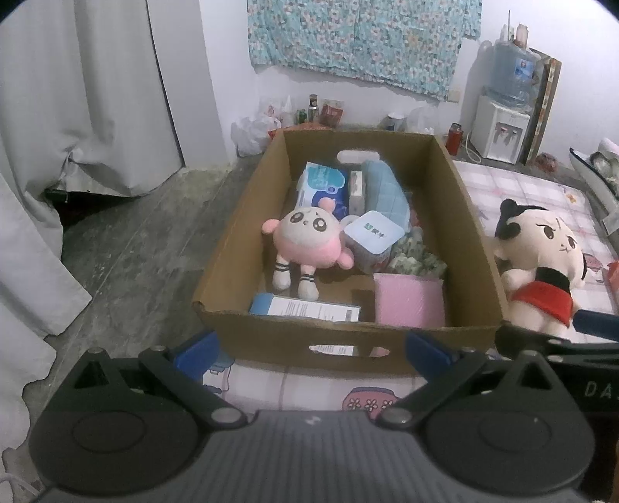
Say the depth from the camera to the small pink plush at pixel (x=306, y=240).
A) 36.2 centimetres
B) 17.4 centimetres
A)
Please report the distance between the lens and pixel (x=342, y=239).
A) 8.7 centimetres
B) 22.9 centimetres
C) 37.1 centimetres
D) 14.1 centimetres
C)
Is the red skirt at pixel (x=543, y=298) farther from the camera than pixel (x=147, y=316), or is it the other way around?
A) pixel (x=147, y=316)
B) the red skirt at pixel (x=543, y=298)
A)
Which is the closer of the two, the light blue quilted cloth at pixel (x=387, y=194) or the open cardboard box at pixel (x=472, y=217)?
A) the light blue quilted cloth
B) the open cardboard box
B)
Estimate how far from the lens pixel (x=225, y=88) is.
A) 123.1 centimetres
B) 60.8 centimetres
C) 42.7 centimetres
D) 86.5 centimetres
A)
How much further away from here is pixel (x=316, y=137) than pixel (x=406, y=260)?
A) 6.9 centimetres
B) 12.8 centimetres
B)
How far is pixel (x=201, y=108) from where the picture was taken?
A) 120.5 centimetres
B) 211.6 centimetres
A)
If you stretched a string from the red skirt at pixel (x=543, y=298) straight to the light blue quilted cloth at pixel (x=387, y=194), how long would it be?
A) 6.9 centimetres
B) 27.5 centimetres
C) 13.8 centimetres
B)
